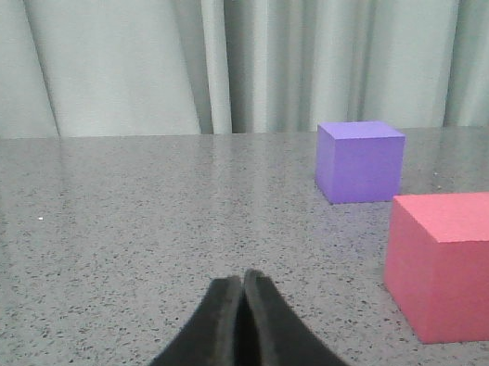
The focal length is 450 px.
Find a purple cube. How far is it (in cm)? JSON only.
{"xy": [360, 153], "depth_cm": 38.6}
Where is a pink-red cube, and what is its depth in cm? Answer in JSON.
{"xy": [460, 272], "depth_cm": 21.7}
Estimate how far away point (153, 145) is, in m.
0.59
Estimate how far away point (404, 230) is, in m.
0.25
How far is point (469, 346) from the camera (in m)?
0.23
